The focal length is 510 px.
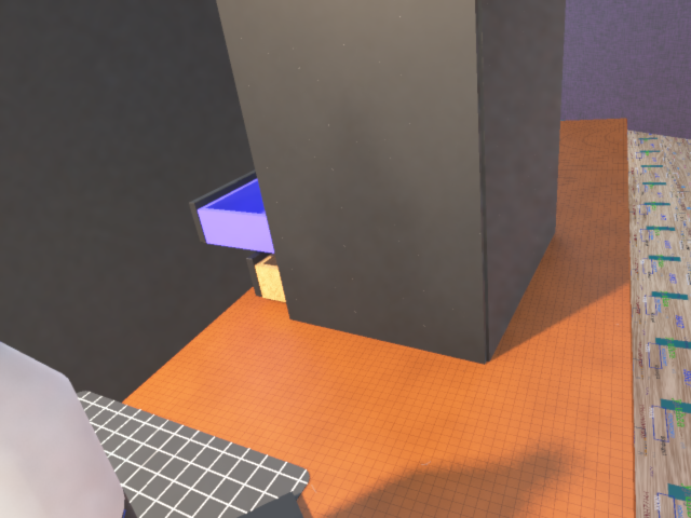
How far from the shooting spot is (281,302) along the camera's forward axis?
2.530 feet

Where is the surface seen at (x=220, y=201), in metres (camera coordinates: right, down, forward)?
(-0.192, -0.089, 0.781)

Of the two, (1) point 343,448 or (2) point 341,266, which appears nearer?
(1) point 343,448

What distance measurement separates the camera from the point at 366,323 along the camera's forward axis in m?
0.65

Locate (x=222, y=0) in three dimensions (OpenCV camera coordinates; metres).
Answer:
(-0.130, -0.274, 0.539)

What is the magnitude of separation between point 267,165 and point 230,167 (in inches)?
25.82

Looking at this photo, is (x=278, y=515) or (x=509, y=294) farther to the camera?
(x=509, y=294)

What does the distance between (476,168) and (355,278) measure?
0.697 feet

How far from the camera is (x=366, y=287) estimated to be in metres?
0.62

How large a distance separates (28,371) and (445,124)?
0.38 metres

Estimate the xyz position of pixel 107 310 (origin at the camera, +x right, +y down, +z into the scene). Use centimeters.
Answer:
(-44.6, 9.6, 95.2)

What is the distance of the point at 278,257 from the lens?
2.225 feet

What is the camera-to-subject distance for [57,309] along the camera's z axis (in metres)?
0.86

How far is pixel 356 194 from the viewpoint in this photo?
564 millimetres

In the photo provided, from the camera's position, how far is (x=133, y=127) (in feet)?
3.19

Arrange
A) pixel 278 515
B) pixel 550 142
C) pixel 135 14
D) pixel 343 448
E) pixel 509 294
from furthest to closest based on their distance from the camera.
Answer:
1. pixel 135 14
2. pixel 550 142
3. pixel 509 294
4. pixel 343 448
5. pixel 278 515

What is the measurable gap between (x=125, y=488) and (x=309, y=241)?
32.9 cm

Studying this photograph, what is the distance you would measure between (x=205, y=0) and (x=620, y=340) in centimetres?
105.3

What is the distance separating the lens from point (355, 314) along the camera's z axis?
2.137 ft

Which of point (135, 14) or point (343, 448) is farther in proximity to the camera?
point (135, 14)

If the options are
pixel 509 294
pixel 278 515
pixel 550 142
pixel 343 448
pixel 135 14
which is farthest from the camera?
pixel 135 14

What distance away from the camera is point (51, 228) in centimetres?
84.2

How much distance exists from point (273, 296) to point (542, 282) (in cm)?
38.7
